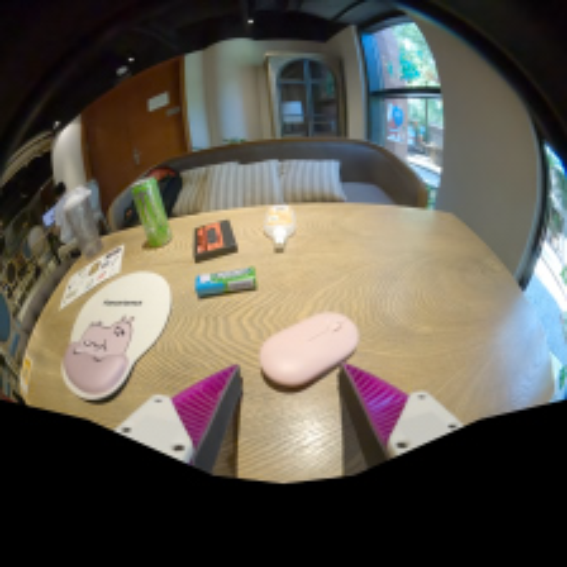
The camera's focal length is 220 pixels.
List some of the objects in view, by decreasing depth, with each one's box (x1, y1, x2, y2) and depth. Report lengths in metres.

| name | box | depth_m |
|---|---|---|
| striped pillow | [172, 167, 210, 215] | 1.237 |
| gray sofa | [106, 139, 428, 230] | 1.203 |
| striped pillow | [202, 159, 284, 213] | 1.083 |
| striped pillow | [281, 159, 347, 202] | 1.067 |
| small clear bottle | [263, 205, 296, 251] | 0.388 |
| black orange cassette tape | [195, 220, 238, 263] | 0.382 |
| green can | [132, 177, 172, 248] | 0.339 |
| green blue battery pack | [195, 266, 256, 296] | 0.283 |
| pink computer mouse | [261, 311, 359, 387] | 0.196 |

